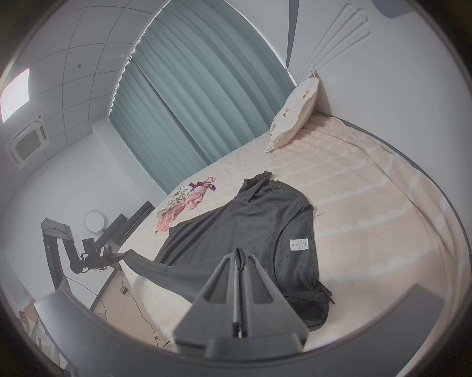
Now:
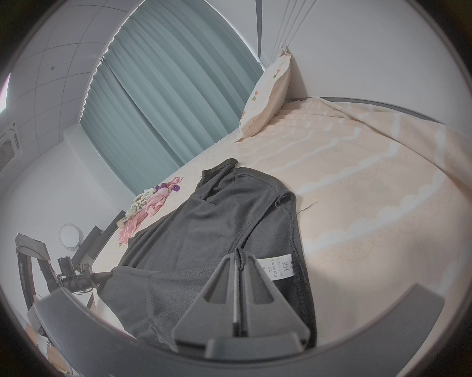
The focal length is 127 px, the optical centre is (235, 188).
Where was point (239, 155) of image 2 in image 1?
[272, 167]
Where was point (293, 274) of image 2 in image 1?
[308, 247]
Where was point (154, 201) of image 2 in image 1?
[193, 197]
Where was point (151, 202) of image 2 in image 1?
[191, 198]
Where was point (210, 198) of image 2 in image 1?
[254, 202]
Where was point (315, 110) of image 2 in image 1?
[336, 132]
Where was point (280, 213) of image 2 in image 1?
[303, 216]
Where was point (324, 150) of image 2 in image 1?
[336, 175]
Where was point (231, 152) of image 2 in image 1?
[263, 162]
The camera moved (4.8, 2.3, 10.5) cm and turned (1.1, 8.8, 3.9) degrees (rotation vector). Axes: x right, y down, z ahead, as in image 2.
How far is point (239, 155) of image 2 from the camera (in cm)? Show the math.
In image 1: (272, 167)
Lens distortion: small
Corrected for the turn = (272, 167) rotated by (-1.1, -8.8, -3.9) degrees = (250, 168)
Parallax in y = 168 - 155 = 13 px
Pixels from centre = 168 - 188 = -20 px
Depth = (focal length * move down - pixels from centre * move ahead) / parallax = (127 * 2.3 - (-20) * 10.5) / 13 = (292.1 - (-210)) / 13 = 502.1 / 13 = 38.6 cm
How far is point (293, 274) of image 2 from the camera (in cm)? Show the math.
In image 1: (308, 247)
Lens distortion: too large to triangulate
Estimated depth ~ 8.4 cm
